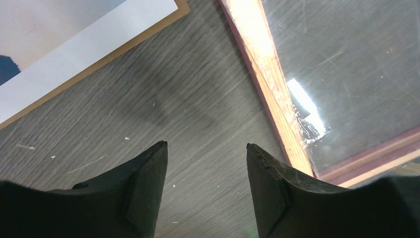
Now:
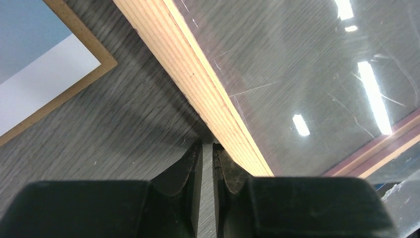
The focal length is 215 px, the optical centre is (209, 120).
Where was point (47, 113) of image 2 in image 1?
[125, 52]
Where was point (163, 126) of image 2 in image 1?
[216, 78]
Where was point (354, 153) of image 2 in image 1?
[394, 140]
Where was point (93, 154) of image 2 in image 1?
[154, 96]
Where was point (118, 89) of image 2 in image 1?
[184, 37]
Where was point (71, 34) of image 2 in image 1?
out of view
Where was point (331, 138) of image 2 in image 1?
[372, 118]
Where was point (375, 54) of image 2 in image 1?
out of view
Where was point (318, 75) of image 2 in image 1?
[371, 47]
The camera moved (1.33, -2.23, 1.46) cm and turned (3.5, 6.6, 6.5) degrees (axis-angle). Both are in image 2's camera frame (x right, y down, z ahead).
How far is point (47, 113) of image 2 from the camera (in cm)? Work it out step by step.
Same point in image 1: (125, 52)
Lens distortion: small
Without the rotation = (125, 52) rotated by (-3.5, -6.6, -6.5) degrees = (90, 75)
Shift in x = 90 - 47 = 43 px
Pixels from centre = 90 - 209 = -119 px
Depth = (focal length * move right - pixels from centre * move ahead) / shift = (215 * 1.33 - (-119) * 1.46) / 43 = (285.95 - (-173.74)) / 43 = 459.69 / 43 = 10.7 cm
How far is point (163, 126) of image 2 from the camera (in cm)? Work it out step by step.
Same point in image 1: (216, 78)
Lens distortion: small
Without the rotation = (216, 78) rotated by (-3.5, -6.6, -6.5) degrees = (187, 92)
Shift in y = 92 - 126 = -34 px
Pixels from centre = 92 - 120 = -28 px
Depth = (focal length * move down - pixels from centre * move ahead) / shift = (215 * (-2.23) - (-28) * 1.46) / (-34) = (-479.45 - (-40.88)) / (-34) = -438.57 / (-34) = 12.9 cm
